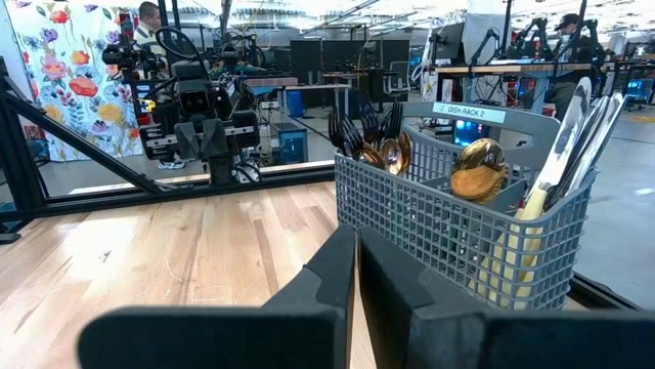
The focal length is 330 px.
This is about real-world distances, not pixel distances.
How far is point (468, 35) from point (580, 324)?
166.10 inches

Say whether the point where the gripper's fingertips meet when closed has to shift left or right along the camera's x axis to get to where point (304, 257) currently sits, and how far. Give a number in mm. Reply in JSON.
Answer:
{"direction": "left", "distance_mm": 40}

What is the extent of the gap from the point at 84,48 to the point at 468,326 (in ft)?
14.325

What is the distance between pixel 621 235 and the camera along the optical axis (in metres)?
1.950

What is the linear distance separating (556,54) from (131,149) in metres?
4.231

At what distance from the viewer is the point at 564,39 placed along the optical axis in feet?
9.542

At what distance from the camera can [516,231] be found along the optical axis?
0.267 m

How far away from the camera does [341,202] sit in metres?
0.517

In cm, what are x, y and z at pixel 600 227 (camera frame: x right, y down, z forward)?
(170.2, 27.5, 205.1)

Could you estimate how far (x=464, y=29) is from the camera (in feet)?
11.856

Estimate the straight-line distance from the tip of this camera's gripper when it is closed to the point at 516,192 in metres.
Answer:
0.271

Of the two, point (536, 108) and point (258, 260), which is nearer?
point (258, 260)

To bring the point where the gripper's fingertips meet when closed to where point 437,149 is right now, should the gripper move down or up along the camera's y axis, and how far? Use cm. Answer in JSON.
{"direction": "up", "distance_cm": 6.3}

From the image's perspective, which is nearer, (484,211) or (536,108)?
(484,211)

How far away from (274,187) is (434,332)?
71.7cm

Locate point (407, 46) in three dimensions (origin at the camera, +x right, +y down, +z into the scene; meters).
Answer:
(1.181, -1.958, 4.796)

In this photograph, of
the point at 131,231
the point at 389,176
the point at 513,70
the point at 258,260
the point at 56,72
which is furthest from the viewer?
the point at 56,72

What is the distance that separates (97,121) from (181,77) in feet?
12.284

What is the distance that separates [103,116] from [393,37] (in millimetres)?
3817

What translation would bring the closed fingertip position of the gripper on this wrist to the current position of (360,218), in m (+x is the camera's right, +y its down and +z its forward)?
(0.039, 0.033, 0.367)

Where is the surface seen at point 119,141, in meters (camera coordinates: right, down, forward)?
(-2.258, -0.444, 3.624)

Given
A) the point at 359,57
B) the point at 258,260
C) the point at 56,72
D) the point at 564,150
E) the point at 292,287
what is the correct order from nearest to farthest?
the point at 292,287, the point at 564,150, the point at 258,260, the point at 56,72, the point at 359,57

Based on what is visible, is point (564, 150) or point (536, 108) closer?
point (564, 150)

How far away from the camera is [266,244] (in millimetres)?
505

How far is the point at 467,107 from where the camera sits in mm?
392

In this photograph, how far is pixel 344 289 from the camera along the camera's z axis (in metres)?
0.065

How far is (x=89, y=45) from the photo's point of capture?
3.367 m
